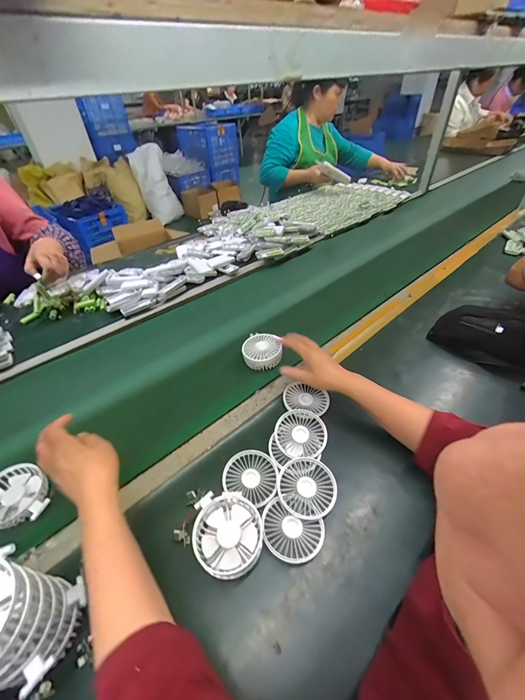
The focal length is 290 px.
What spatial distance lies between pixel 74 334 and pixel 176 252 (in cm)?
44.9

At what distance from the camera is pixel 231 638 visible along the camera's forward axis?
34.8 cm

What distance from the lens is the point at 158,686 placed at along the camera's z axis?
23.2 centimetres

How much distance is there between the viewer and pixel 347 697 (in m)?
0.310

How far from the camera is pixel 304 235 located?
41.96 inches

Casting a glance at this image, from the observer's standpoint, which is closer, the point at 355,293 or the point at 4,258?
the point at 4,258

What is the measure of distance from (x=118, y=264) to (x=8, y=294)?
325mm

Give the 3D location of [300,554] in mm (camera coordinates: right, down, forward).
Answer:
(51, 277, 401)

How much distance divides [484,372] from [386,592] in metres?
0.478

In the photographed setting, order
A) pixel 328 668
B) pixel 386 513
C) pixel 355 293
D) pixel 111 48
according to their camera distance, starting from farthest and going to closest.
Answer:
pixel 355 293
pixel 386 513
pixel 328 668
pixel 111 48

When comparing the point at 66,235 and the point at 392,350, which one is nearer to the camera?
the point at 392,350

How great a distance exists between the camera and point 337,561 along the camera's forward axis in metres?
0.401

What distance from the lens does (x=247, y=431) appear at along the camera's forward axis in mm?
533

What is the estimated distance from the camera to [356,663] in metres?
0.330

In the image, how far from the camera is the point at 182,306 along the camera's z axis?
0.838 metres

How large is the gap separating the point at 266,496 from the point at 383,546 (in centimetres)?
17.5

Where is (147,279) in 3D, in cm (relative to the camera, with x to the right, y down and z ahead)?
(-33.9, -20.8, 86.5)

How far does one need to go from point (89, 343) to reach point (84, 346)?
0.013m

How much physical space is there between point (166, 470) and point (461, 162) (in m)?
2.785

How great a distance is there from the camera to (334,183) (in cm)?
147.0

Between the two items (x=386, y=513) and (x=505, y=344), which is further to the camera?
(x=505, y=344)

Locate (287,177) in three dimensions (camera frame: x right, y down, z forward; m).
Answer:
(0.123, -0.833, 1.427)

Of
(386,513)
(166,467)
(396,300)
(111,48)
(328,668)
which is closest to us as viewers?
(111,48)
